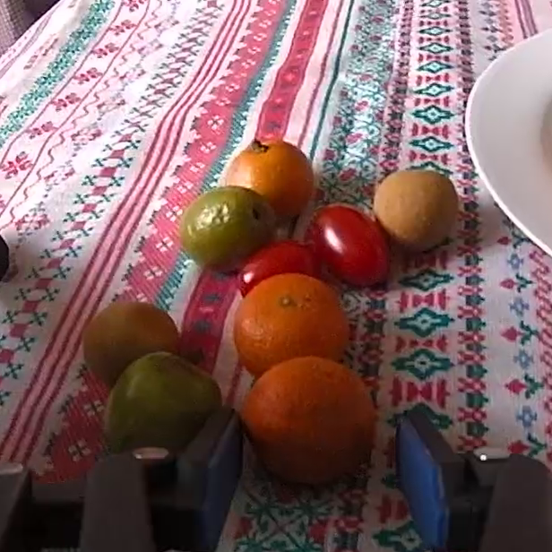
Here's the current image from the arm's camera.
### What's the actual width across the kiwi at (414, 204) (cm)?
Approx. 2.7 centimetres

### i wonder if the green fruit at (225, 225) is wider than 7 centimetres
No

### How far is the brownish-green fruit at (131, 330) from where the picture was taken (cm)?
Approx. 19.3 centimetres

### The brownish-green fruit at (131, 330) to the kiwi at (414, 204), how far (cm)?
Approx. 9.8 centimetres

